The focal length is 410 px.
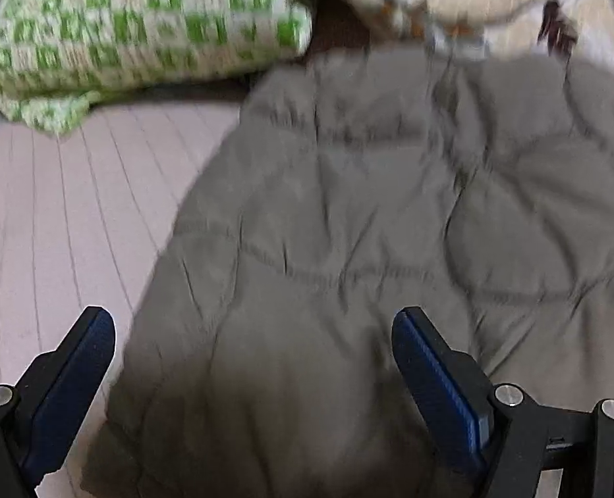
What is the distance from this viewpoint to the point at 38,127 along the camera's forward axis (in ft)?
1.486

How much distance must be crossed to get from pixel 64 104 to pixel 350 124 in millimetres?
443

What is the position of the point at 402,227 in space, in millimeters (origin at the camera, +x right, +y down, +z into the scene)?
(42, -9, 176)

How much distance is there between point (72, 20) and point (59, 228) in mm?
272

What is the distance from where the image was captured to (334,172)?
199mm

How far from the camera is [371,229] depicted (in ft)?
0.573

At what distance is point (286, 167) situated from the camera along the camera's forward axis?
20.4 centimetres

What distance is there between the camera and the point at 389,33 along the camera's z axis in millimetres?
387

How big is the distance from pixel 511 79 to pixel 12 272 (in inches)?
15.36

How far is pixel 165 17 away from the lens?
35.4 centimetres

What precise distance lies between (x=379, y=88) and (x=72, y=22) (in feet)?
1.305

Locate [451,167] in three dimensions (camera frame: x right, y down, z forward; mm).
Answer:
(76, -41, 200)

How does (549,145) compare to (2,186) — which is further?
(2,186)

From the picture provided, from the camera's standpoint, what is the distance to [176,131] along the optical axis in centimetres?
42.9

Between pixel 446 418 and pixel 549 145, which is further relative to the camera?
pixel 549 145

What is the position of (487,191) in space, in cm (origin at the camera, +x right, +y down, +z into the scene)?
(9.2, -2.7, 18.8)

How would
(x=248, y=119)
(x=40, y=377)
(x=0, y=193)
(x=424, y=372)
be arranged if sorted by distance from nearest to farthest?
(x=40, y=377), (x=424, y=372), (x=248, y=119), (x=0, y=193)

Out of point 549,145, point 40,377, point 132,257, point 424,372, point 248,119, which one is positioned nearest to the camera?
point 40,377

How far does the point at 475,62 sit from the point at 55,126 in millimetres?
491

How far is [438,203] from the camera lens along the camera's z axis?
18.4 centimetres

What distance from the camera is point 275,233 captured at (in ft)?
0.575

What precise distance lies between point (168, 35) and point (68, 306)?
11.76 inches

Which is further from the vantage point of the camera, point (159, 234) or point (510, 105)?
point (159, 234)
